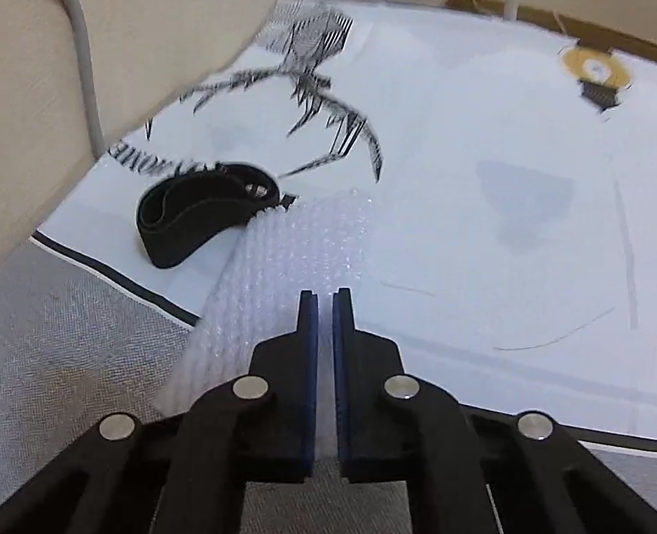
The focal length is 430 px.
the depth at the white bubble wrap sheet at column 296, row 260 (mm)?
179 millimeters
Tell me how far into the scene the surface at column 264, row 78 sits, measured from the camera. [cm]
27.5 centimeters
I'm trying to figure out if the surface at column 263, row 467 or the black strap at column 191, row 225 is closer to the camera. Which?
the surface at column 263, row 467
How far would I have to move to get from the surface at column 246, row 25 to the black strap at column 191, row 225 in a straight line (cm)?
23.2 centimeters
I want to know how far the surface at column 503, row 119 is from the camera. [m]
0.235 meters
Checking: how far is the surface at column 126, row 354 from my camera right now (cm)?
15.3 centimeters
